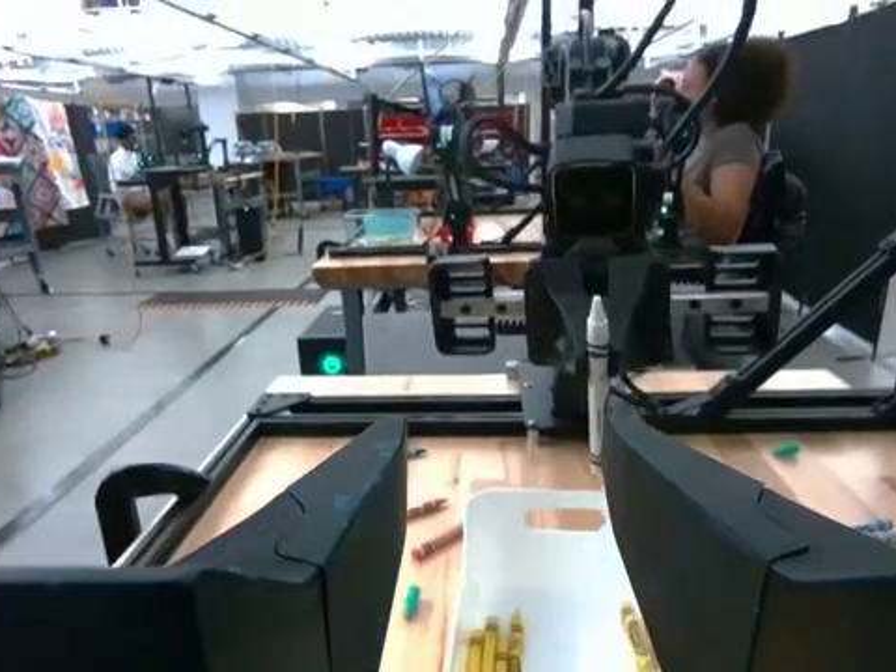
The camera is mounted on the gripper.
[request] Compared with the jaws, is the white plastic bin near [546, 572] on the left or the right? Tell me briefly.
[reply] Relative to the gripper, the white plastic bin near [546, 572] is on the right.
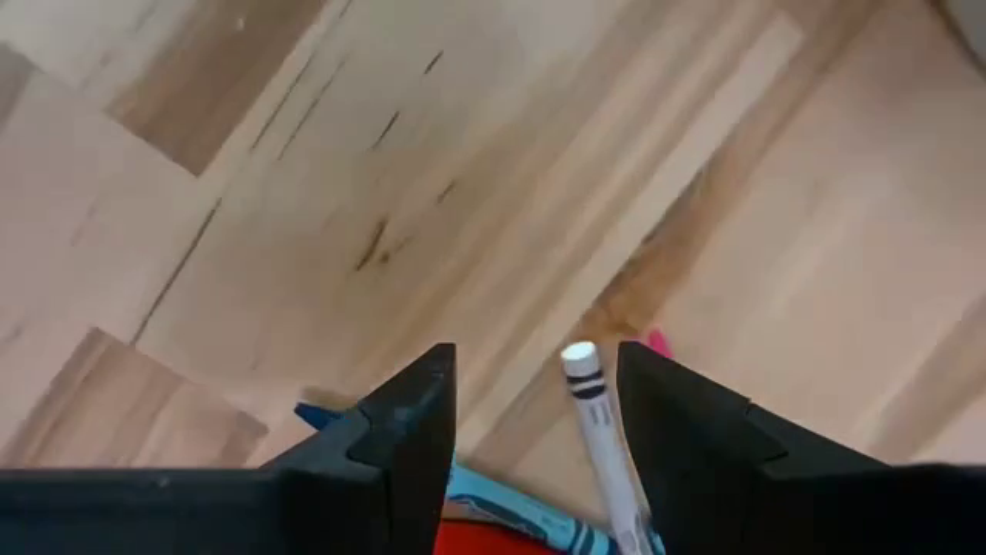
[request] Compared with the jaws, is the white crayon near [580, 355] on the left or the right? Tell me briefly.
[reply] Relative to the gripper, the white crayon near [580, 355] is on the right.
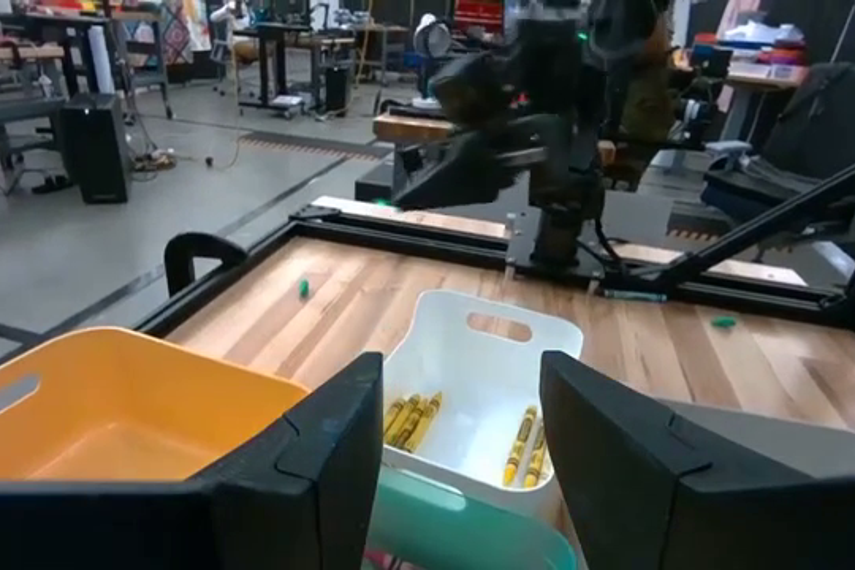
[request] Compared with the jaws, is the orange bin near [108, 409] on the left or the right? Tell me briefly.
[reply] Relative to the gripper, the orange bin near [108, 409] is on the left.
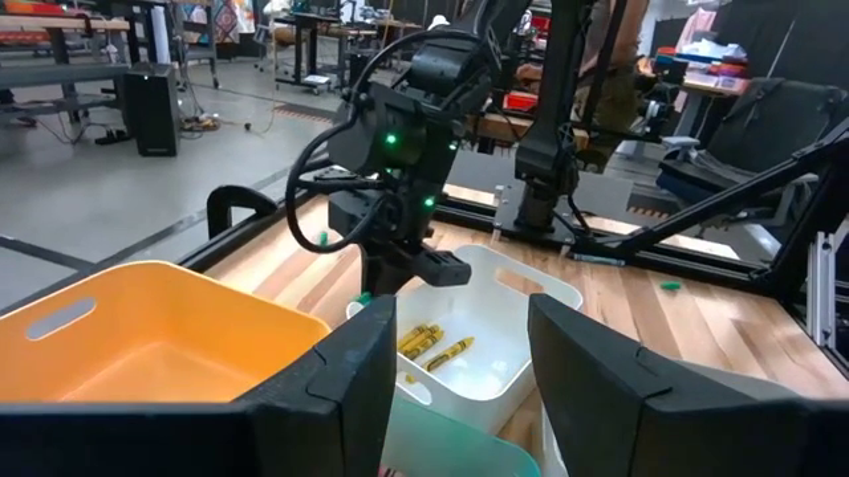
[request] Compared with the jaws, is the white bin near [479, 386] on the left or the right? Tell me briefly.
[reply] Relative to the gripper, the white bin near [479, 386] is on the right.
